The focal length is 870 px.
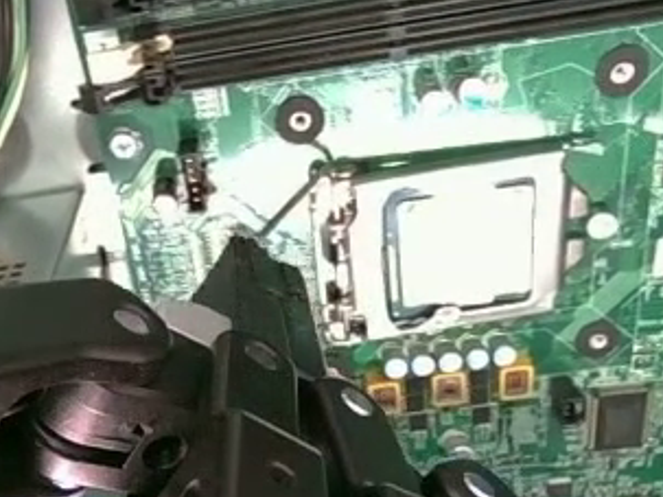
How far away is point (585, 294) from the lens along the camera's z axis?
24.9cm

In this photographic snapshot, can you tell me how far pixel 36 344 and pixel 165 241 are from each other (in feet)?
0.444

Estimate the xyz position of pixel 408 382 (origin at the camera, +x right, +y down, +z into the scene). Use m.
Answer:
(0.021, 0.039, 0.252)

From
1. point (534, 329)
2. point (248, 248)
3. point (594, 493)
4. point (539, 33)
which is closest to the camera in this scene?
point (248, 248)

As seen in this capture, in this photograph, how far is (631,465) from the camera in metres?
0.279

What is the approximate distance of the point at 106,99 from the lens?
0.197m

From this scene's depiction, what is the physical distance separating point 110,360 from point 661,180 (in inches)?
6.87

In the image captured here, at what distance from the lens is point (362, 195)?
22.5 cm

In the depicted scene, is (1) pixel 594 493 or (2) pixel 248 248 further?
(1) pixel 594 493

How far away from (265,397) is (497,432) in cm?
17.3

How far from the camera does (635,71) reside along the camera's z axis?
8.72 inches

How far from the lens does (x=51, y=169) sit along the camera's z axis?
22.7cm

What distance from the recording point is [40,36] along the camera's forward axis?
21.0 centimetres

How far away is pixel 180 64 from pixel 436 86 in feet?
0.201

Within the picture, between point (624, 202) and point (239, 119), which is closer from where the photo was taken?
point (239, 119)

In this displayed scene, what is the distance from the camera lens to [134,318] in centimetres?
11.2

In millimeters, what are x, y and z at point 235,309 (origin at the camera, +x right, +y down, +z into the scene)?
(-15, 10, 137)

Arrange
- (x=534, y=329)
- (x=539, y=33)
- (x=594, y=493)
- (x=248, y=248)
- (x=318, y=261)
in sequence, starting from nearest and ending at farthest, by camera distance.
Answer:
(x=248, y=248) < (x=539, y=33) < (x=318, y=261) < (x=534, y=329) < (x=594, y=493)

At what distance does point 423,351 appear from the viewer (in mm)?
247

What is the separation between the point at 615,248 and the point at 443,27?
3.11 inches

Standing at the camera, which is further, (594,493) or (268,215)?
(594,493)

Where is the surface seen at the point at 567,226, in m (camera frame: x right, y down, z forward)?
(0.060, -0.005, 0.238)

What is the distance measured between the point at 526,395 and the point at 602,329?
2.7cm
